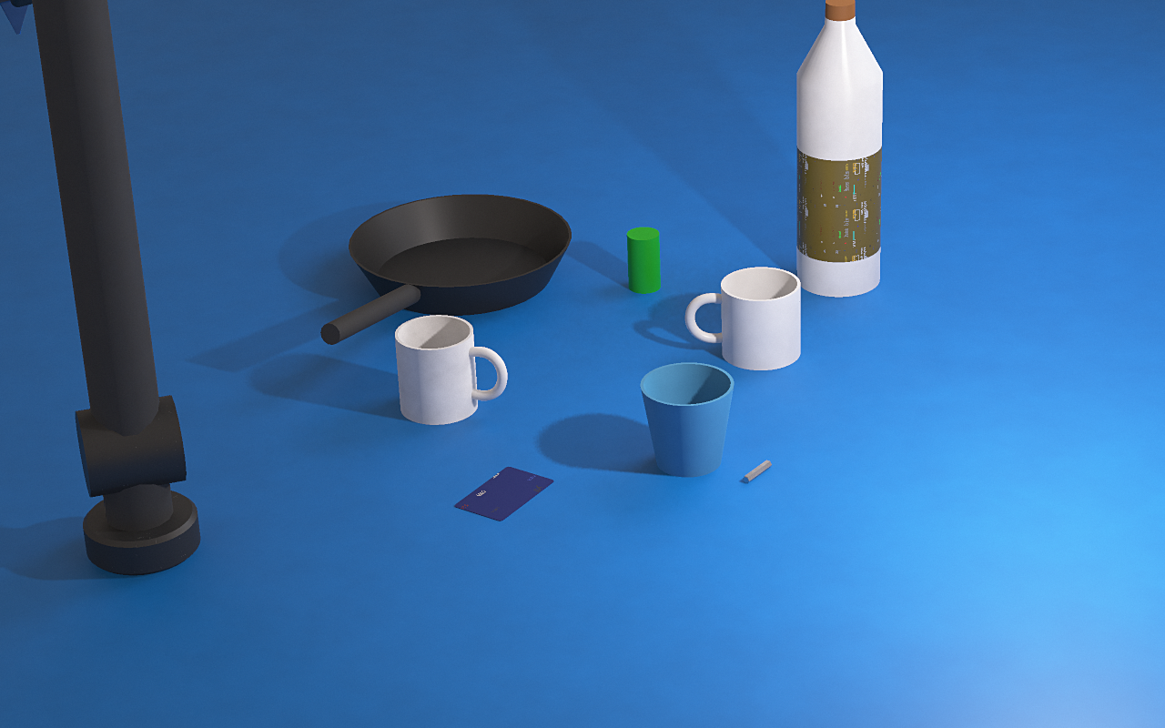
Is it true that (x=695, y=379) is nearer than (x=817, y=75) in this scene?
Yes

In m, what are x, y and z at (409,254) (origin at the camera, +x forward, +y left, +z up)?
(2.904, 0.191, 0.121)

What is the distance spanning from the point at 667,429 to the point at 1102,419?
1.403 feet

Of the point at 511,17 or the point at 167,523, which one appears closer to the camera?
the point at 167,523

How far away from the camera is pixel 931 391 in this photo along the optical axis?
258.0cm

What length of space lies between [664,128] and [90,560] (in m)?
1.115

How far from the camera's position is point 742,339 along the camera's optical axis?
8.611ft

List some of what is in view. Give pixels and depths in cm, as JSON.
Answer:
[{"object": "mug", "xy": [754, 318], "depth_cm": 260.9}, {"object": "cylinder", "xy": [643, 260], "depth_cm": 278.3}]

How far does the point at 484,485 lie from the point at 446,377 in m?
0.140

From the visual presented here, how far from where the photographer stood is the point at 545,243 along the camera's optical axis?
2.886 metres

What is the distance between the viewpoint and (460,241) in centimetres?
292.9

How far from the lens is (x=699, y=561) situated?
2315 millimetres

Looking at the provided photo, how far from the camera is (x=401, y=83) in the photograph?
133.13 inches

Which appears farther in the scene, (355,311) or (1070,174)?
(1070,174)

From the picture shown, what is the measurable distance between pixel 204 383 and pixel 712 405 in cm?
55.7

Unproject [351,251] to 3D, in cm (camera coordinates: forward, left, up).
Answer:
(281.7, 24.6, 12.0)

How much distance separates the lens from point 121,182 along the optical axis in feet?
7.225

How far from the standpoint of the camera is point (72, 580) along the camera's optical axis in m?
2.328
